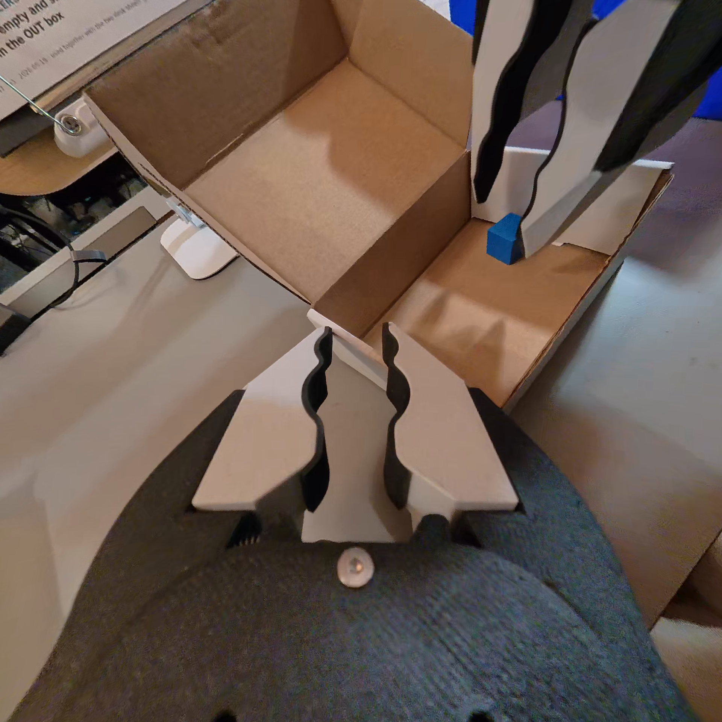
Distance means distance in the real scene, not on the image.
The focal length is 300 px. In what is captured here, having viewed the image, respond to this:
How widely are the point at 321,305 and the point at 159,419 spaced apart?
0.563 feet

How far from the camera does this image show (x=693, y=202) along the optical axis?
18.5 cm

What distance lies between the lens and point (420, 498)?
69mm

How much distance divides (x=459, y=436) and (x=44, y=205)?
4.455m

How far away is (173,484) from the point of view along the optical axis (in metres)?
0.067

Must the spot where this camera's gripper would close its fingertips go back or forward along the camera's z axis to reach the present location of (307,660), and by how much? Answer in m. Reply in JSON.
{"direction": "back", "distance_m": 0.112}

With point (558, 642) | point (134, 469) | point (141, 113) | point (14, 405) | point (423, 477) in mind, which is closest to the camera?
point (558, 642)

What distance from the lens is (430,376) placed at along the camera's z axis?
0.101 meters

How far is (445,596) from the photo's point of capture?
0.154 feet

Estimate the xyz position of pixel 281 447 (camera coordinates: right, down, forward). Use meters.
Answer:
(-0.020, 0.022, 0.076)

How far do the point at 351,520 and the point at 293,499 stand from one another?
104 mm

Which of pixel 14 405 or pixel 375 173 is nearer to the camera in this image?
pixel 375 173

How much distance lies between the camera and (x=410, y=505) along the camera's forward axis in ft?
0.242

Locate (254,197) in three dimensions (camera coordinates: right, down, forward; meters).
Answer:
(-0.063, -0.096, 0.178)

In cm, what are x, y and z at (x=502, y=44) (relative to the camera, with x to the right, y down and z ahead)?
(5.7, -12.7, 12.2)

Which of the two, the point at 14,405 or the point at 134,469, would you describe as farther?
the point at 14,405

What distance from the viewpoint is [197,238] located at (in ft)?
1.199

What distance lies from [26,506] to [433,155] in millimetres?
395

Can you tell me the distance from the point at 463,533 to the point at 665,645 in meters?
0.124

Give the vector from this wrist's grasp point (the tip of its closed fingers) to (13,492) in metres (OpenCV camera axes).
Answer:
(-0.286, 0.122, 0.096)

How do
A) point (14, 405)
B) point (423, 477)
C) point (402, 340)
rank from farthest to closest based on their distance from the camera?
point (14, 405), point (402, 340), point (423, 477)

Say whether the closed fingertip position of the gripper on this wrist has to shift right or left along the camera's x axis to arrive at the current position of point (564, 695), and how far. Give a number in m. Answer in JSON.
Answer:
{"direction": "right", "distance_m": 0.026}

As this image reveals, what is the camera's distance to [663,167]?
0.452 ft

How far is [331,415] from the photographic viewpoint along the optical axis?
0.630 feet

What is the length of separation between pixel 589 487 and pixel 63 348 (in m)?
0.487

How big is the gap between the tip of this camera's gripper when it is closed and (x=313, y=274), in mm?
50

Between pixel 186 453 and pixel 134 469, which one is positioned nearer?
pixel 186 453
